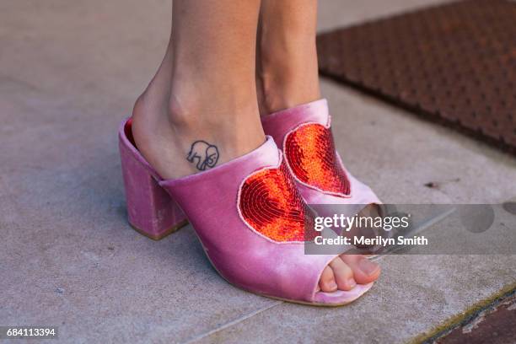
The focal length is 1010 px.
Longest side of the chunky heel seen at (146, 194) — how long (inches)? Tell me briefly.
It measures roughly 4.0 inches.
Give an estimate of the distance between the red sequin heart seen at (276, 206) and the pair of pink shoes seen at (255, 206). Use inches. Tell me briefly.
The distance is about 0.7 inches.
Work out how far the pair of pink shoes is from the camera's viewpoint. Use inches. Tell me briefly.
That's 32.1 inches.
